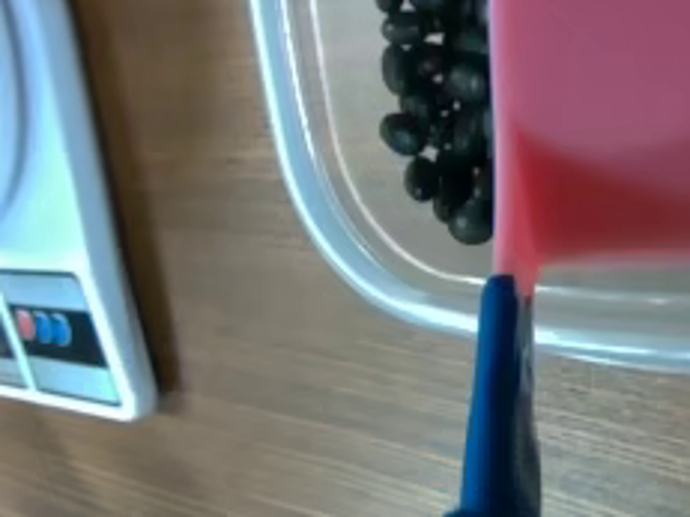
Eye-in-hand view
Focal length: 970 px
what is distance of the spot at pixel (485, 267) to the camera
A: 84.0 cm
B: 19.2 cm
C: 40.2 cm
B
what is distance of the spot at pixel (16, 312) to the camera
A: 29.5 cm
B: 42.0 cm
B
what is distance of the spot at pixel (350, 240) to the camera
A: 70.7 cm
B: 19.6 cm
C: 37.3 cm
B
